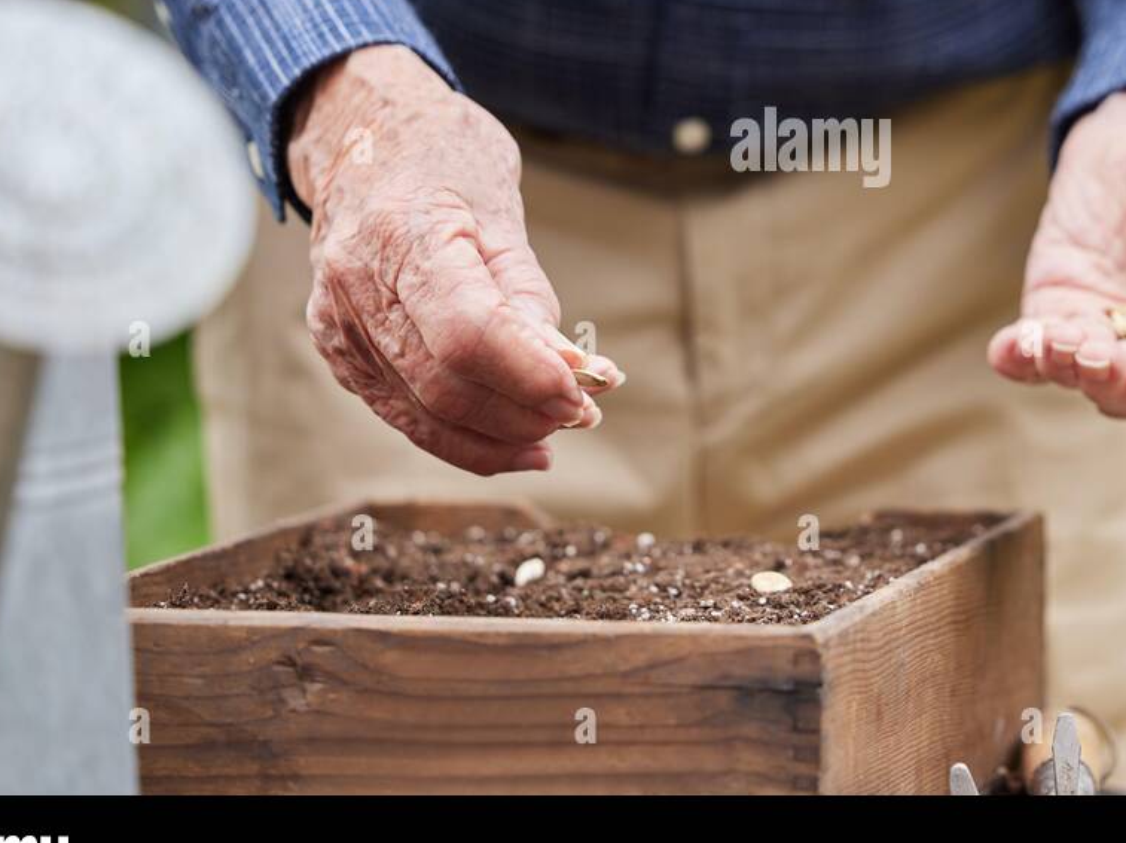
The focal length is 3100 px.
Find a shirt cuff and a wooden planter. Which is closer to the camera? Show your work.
Shirt cuff: at (296, 39), depth ≈ 114.6 cm
Wooden planter: at (629, 675), depth ≈ 100.9 cm
Comparison: 100.9 < 114.6
Answer: wooden planter
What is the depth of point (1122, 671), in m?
1.597
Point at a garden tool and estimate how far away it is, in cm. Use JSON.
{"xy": [1067, 769], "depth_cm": 108.9}
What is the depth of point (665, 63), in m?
1.412
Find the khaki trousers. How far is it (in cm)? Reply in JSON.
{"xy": [766, 379], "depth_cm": 153.3}
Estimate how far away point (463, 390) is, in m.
1.027
